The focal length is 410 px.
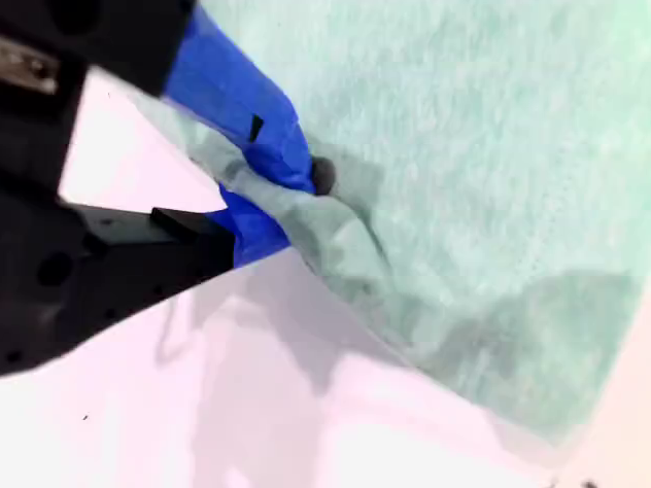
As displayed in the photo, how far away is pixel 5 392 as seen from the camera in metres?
0.210

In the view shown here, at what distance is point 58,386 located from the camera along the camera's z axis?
19.1cm

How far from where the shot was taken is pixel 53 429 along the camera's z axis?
0.626 feet

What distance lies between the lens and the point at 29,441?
199mm

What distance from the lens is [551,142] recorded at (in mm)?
96

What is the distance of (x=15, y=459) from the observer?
20.4cm
